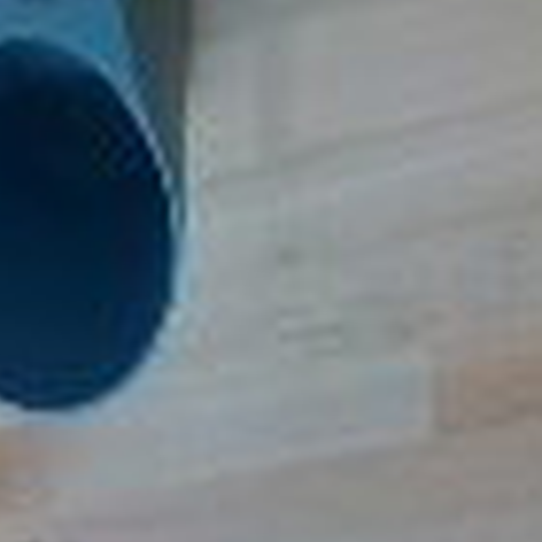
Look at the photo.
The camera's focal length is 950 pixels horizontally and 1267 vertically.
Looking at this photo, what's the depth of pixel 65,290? 0.292 m
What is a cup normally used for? It is normally used for holding drinks.
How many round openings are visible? Just one
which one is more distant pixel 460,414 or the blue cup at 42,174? pixel 460,414
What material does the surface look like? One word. Wood
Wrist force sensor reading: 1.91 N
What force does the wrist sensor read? 1.91 N
